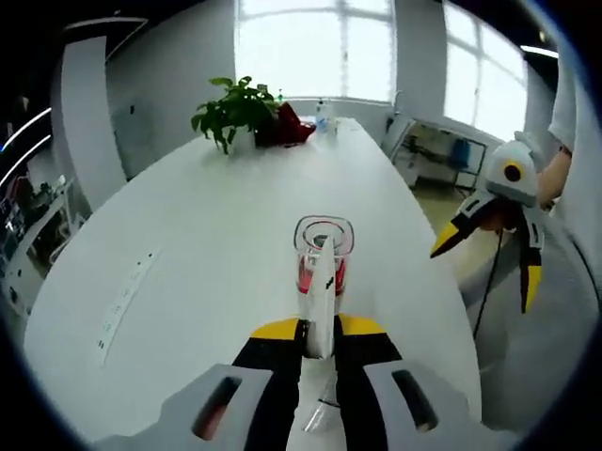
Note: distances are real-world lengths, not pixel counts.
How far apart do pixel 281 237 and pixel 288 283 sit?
4.13 inches

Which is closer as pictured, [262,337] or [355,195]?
[262,337]

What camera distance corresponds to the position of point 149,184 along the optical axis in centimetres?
61.2

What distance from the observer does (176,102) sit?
181.6 centimetres

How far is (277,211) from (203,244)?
0.17 m

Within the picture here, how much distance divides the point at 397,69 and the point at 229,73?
1874 mm

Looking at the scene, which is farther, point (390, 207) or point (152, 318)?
point (390, 207)

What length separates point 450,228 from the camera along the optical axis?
0.19 metres

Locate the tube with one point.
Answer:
(323, 300)

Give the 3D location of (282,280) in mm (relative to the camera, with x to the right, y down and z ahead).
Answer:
(-34, 85, 296)

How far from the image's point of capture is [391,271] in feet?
0.99

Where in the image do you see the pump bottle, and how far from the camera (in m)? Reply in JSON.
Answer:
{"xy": [321, 123], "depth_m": 1.019}

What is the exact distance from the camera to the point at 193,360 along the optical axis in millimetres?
185

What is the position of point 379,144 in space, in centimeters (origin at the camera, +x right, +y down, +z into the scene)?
(85.8, -93.3, 205.1)

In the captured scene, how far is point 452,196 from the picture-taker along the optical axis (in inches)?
81.33

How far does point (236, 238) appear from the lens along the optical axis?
37.0cm

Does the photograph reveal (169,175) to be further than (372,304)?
Yes

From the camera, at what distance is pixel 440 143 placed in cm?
190.6

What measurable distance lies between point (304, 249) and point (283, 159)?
629mm
